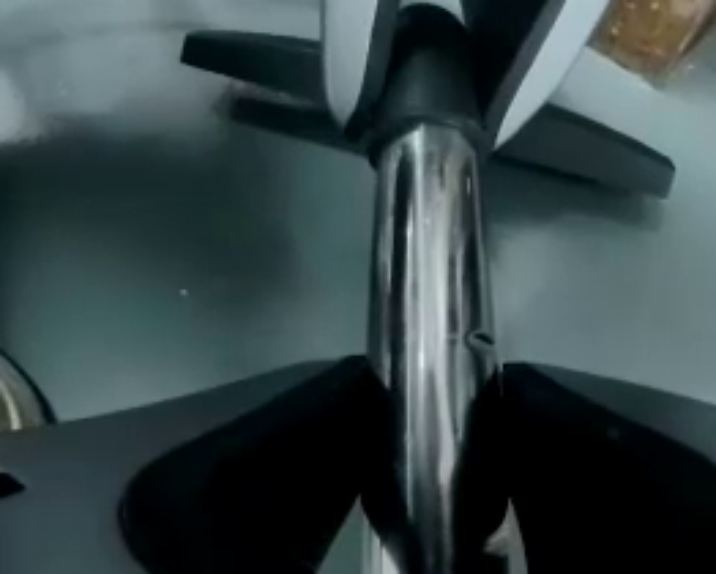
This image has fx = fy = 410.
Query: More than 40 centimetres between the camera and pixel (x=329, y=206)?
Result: Nope.
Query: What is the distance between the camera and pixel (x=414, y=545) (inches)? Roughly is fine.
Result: Approximately 3 inches.
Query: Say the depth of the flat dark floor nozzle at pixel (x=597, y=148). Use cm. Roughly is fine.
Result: Approximately 14 centimetres.
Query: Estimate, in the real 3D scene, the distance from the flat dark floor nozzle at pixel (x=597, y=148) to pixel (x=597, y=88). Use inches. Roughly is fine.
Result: Approximately 5 inches.
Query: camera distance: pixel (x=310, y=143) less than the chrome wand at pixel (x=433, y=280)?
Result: Nope.
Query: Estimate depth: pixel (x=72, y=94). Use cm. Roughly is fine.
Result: Approximately 25 centimetres.
